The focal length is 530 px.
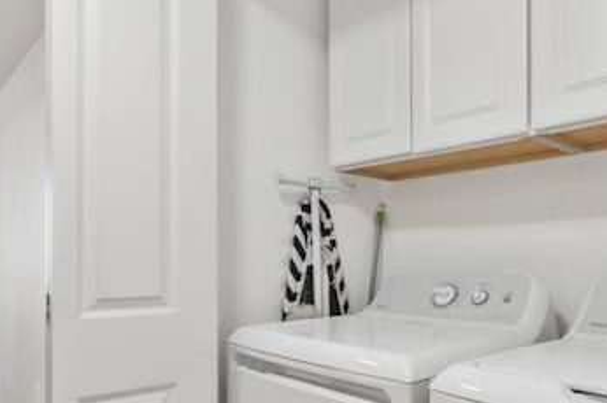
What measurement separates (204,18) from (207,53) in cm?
10

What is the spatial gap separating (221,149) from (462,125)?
0.77 meters

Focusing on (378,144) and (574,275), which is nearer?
(574,275)

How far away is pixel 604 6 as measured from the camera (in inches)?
46.9

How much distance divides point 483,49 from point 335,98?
0.60 m

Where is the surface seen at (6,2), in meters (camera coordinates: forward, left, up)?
(2.63, 1.28, 0.85)

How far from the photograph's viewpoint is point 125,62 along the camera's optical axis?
148 cm

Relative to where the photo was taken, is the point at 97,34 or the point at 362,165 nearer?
the point at 97,34

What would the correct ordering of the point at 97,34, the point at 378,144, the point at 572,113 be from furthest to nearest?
1. the point at 378,144
2. the point at 97,34
3. the point at 572,113

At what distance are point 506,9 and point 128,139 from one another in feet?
3.43

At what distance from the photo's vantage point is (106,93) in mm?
1442

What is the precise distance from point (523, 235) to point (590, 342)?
1.61 feet

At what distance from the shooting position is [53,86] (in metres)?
1.38

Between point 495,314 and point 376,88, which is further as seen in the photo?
point 376,88

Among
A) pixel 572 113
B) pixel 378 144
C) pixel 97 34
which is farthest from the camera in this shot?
pixel 378 144

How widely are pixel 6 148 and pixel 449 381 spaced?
11.5ft

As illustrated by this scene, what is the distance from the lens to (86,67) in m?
1.42

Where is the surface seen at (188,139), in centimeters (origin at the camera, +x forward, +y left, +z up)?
(154, 31, 16)

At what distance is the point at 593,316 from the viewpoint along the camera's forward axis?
124cm

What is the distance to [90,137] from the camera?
141 centimetres

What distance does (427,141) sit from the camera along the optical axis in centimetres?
159

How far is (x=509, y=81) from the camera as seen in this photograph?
1374 millimetres

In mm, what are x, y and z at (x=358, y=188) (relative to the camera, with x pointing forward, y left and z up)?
(2055, -225, 46)
